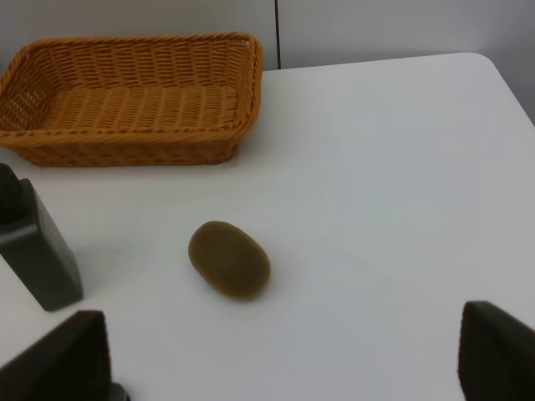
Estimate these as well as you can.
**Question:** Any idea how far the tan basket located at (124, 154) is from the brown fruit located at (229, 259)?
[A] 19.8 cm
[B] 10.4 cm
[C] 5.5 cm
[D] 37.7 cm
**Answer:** A

